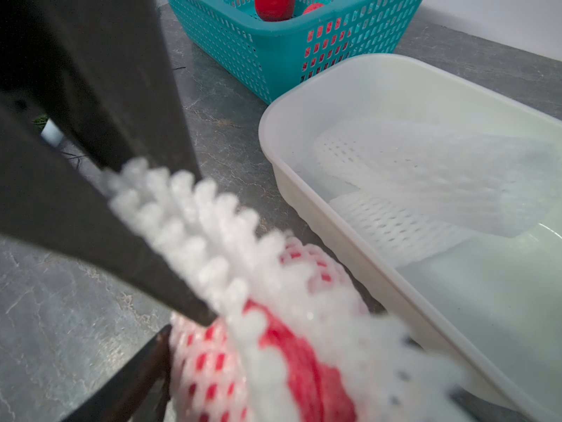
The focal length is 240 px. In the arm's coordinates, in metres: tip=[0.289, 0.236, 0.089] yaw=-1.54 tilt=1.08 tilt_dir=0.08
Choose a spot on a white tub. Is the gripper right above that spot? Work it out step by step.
White tub: pixel (502, 302)
Going straight down, the gripper lands at: (282, 357)
Offset right in the picture ≈ 0.150 m
Offset up in the picture ≈ 0.029 m
Picture right, in the arm's axes = (cos(yaw), sin(yaw)) = (cos(-1.54), sin(-1.54)) = (0.031, -1.000)
Picture up, in the arm's axes = (-sin(yaw), cos(yaw)) = (1.000, 0.031)
Move = offset right × picture right + offset up × picture up = 0.150 × (0.031, -1.000) + 0.029 × (1.000, 0.031) = (0.034, -0.149) m
New position = tip + move = (0.289, 0.236) + (0.034, -0.149) = (0.323, 0.087) m
Length of the move = √(0.034² + (-0.149)²) = 0.153 m
Lined up (within 0.02 m)? 0.153 ≥ 0.02, so no
